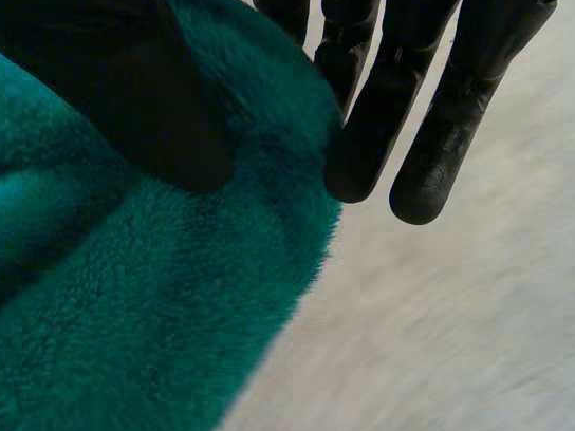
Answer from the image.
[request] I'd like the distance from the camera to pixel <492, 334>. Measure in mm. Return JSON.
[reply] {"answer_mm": 527}
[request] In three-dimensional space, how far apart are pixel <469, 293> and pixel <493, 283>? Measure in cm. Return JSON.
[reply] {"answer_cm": 3.1}
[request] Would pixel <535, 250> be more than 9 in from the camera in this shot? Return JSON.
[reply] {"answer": true}
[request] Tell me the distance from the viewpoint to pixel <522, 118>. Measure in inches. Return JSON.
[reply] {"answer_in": 20.4}
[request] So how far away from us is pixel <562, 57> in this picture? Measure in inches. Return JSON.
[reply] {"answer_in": 20.1}
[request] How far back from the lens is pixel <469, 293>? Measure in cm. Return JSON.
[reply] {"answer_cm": 53.2}
